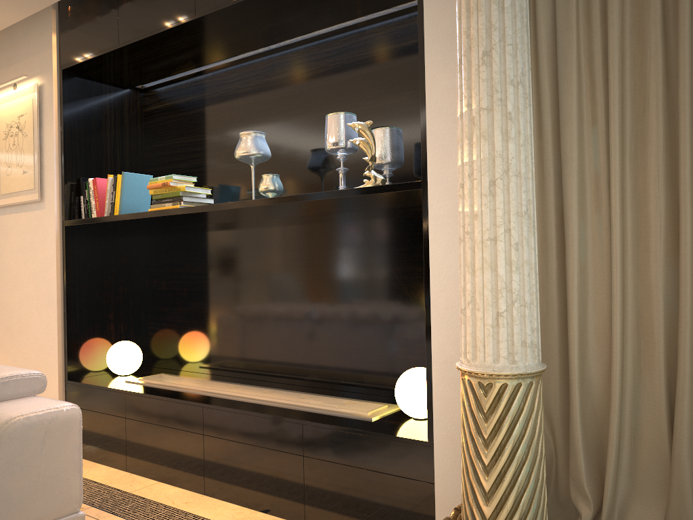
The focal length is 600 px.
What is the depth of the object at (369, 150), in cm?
250.0
